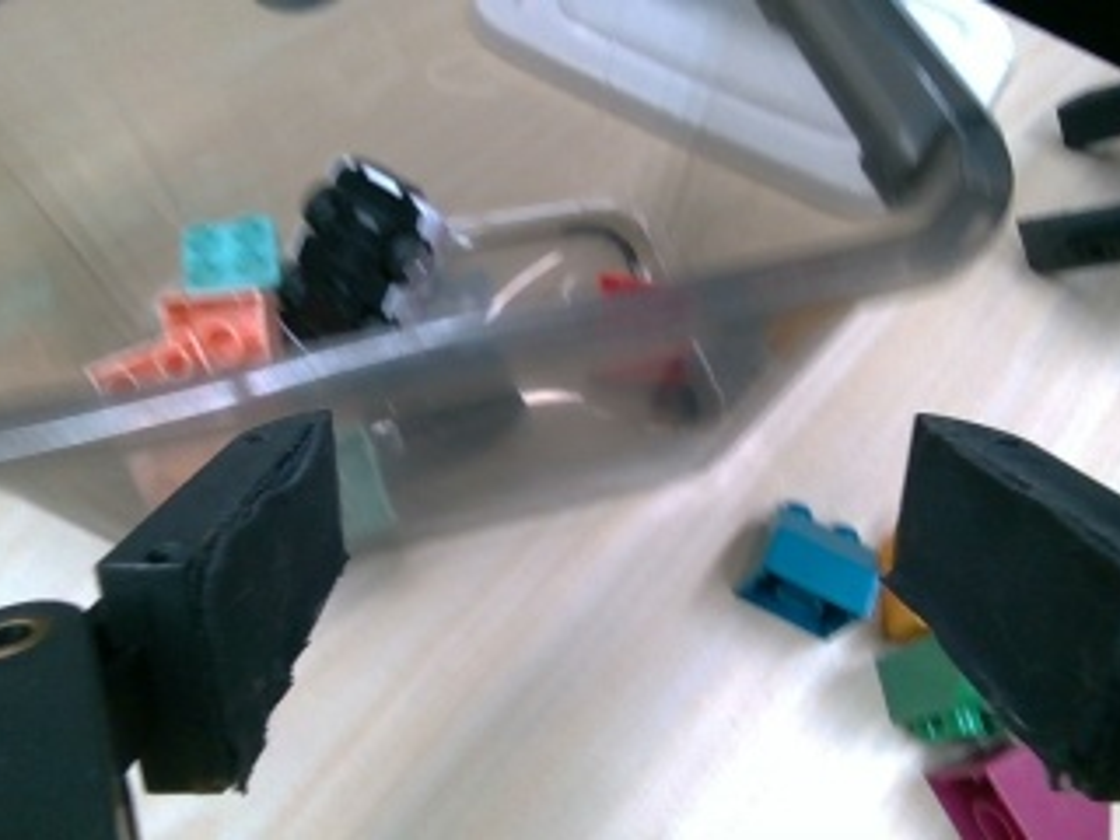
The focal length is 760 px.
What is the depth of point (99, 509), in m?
0.17
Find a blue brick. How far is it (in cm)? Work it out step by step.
Location: (813, 582)
Edges: (768, 549), (874, 602)
Apparent size = √((874 − 768)² + (602 − 549)²) = 119 px
Real size ≈ 3.2 cm
Depth = focal length × real size / apparent size = 760 × 3.2 / 119 = 20.4 cm
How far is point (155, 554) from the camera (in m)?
0.07
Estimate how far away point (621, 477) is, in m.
0.26
